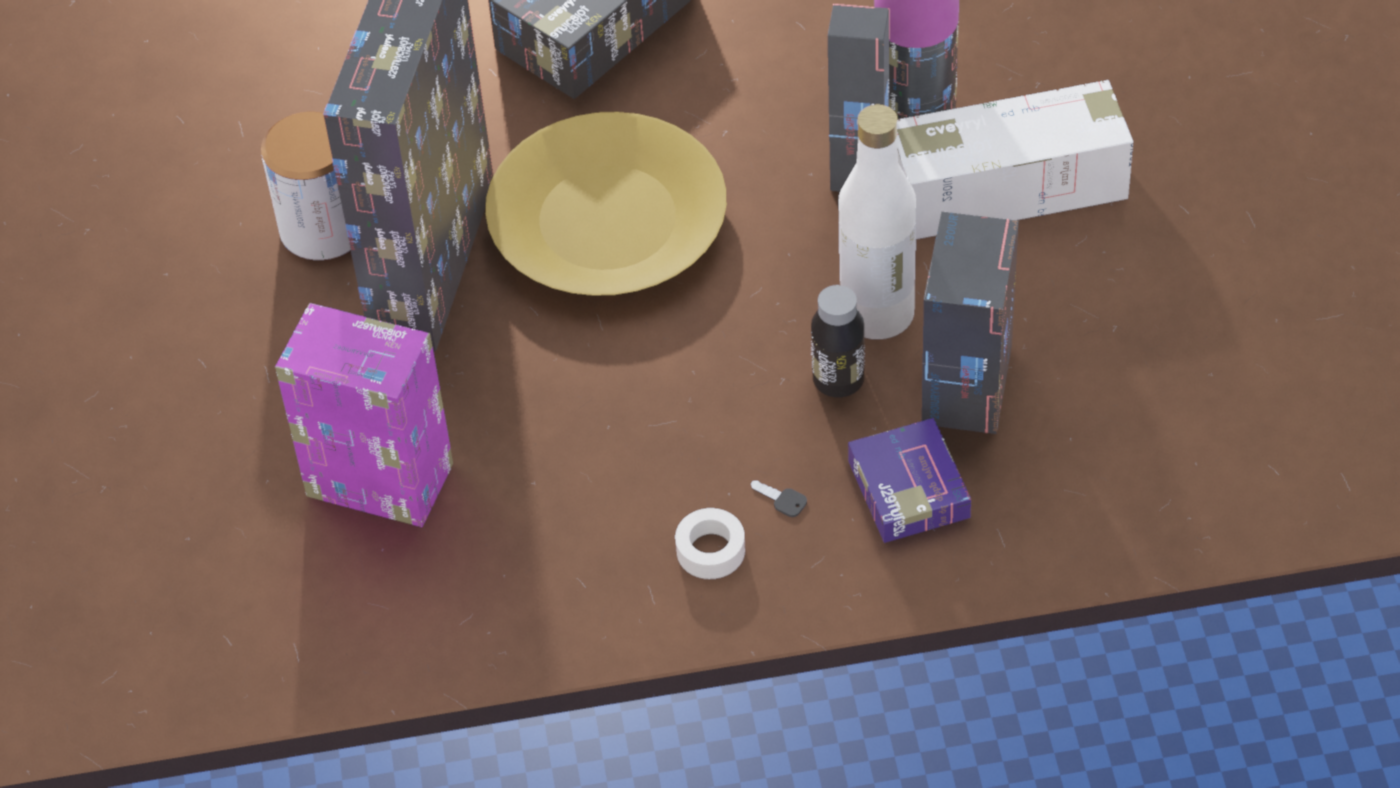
how about the key at (783, 499), is it farther than 6 metres from the camera
True or false?
Answer: false
Tell me the distance from the camera to the box at (1017, 156). Answer in a sentence.
Answer: Relative to the camera, the box at (1017, 156) sits at a depth of 2.61 metres.
Tell me how far into the scene the spot at (454, 188) sits, measured from the camera. Answer in a sentence.
Answer: Looking through the camera, the spot at (454, 188) is about 2.58 metres away.
